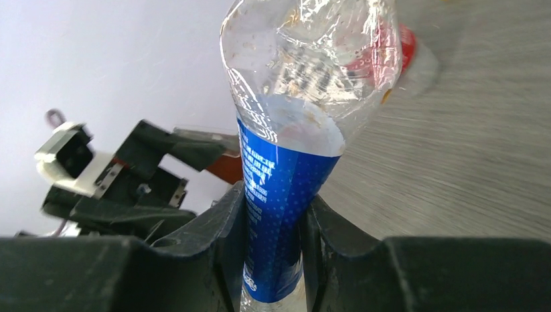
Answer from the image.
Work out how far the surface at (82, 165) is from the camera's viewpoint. 332 mm
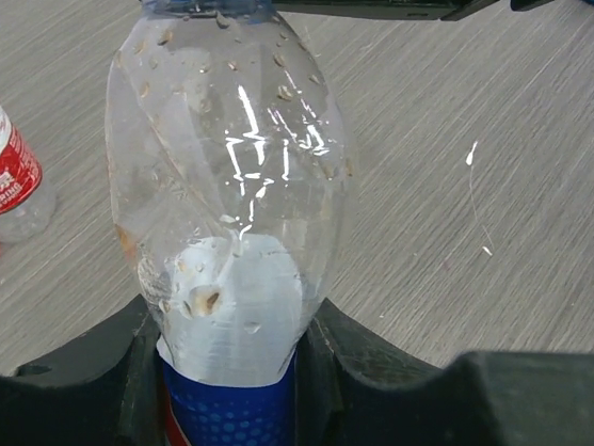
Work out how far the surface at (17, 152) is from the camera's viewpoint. 274 mm
